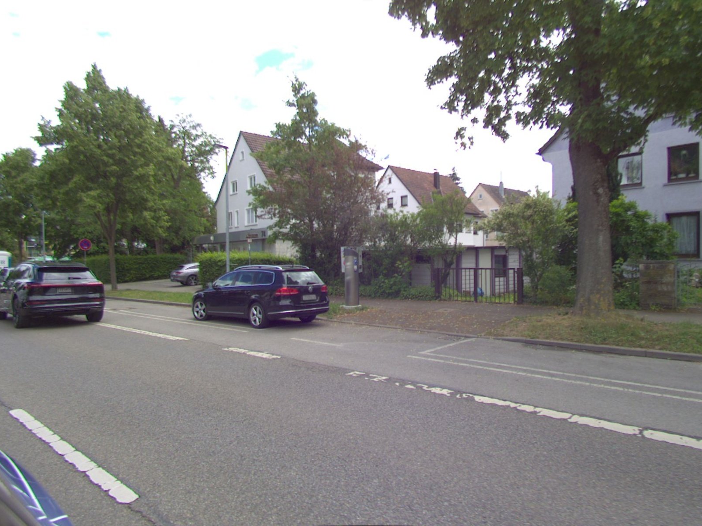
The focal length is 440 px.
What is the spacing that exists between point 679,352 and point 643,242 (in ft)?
21.0

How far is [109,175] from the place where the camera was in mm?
26334

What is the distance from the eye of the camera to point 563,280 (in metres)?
12.4

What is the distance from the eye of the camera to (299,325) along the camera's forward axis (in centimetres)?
1121

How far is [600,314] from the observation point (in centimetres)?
841

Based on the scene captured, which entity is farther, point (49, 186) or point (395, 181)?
point (395, 181)

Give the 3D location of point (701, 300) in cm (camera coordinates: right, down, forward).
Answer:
(941, 96, 1132)

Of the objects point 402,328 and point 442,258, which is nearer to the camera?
point 402,328

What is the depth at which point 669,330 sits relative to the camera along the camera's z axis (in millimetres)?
7499

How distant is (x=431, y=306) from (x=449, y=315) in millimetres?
2100

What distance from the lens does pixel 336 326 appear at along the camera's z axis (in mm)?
10999

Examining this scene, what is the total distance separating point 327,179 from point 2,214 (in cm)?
3620

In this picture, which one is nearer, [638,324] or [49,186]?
[638,324]

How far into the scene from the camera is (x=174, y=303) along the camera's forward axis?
17889 mm

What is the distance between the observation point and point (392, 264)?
1689cm

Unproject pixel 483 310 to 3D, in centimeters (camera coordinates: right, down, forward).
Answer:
(372, 131, 1212)

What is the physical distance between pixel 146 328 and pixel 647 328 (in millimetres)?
10988

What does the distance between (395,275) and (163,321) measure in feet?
25.7

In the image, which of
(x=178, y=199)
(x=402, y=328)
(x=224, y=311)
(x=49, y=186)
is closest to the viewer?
(x=402, y=328)

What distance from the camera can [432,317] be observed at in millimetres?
11631

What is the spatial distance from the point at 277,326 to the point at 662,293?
9.62 meters

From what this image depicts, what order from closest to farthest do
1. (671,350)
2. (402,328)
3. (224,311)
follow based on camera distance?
(671,350) < (402,328) < (224,311)

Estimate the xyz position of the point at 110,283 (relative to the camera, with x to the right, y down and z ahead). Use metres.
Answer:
(-6.11, 0.51, 11.45)
